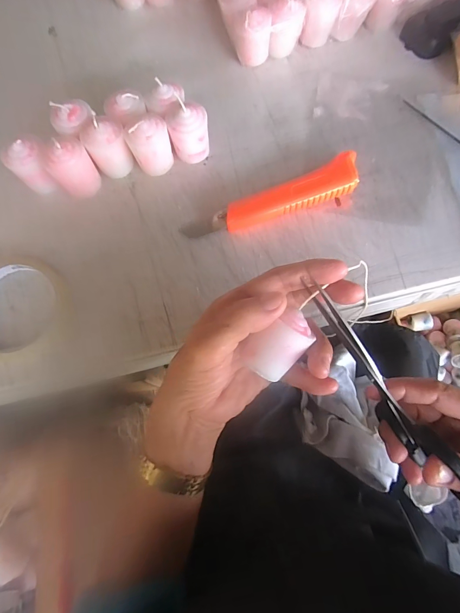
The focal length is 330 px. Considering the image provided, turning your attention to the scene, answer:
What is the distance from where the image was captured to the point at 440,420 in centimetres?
24.3

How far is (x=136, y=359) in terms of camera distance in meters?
0.278

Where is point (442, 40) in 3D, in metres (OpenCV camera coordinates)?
(0.232, -0.290, 0.361)

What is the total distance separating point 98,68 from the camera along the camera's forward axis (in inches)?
15.14

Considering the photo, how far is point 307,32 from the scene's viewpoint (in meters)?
0.364

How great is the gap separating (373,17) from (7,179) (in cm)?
43.5

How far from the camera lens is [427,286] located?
0.291 meters

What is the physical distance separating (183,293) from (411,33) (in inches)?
15.52

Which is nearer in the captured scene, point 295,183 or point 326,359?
point 326,359

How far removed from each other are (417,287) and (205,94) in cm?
29.4

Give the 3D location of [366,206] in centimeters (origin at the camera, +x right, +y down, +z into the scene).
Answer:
(12.8, -9.4, 31.2)

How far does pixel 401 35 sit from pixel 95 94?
13.98 inches

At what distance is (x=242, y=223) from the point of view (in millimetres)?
297

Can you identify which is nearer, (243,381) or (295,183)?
(243,381)

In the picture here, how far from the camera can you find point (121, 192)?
0.322 meters

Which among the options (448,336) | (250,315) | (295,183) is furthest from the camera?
(448,336)

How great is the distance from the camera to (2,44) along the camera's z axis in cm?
37.8

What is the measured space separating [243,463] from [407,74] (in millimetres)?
472

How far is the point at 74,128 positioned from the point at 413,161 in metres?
0.320

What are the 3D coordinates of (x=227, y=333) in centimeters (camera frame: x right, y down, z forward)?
(-0.1, 1.6, 19.0)

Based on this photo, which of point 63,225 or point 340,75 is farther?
point 340,75

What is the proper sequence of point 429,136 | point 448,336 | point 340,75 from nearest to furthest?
point 429,136 → point 340,75 → point 448,336

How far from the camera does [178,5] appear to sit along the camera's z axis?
0.405 metres
